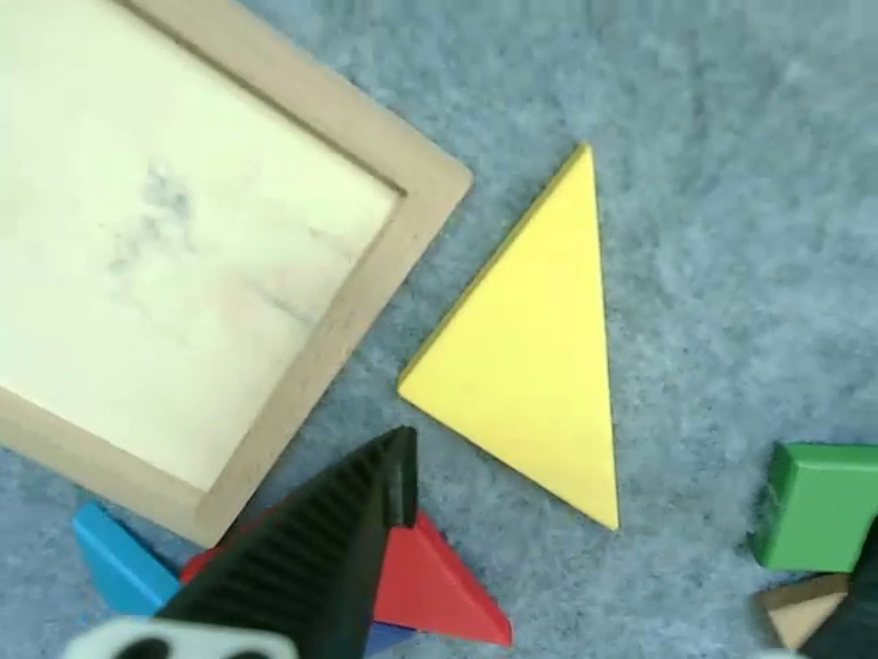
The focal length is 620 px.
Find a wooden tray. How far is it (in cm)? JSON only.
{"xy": [217, 212], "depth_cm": 13.4}
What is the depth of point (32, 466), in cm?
16.7
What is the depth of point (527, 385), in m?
0.141
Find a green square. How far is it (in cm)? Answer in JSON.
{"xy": [821, 490], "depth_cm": 15.2}
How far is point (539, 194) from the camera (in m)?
0.128
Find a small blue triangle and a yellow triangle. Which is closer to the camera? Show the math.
Small blue triangle: pixel (135, 584), depth ≈ 16.5 cm
Yellow triangle: pixel (511, 371), depth ≈ 14.0 cm
Depths: 14.0 < 16.5
Answer: yellow triangle
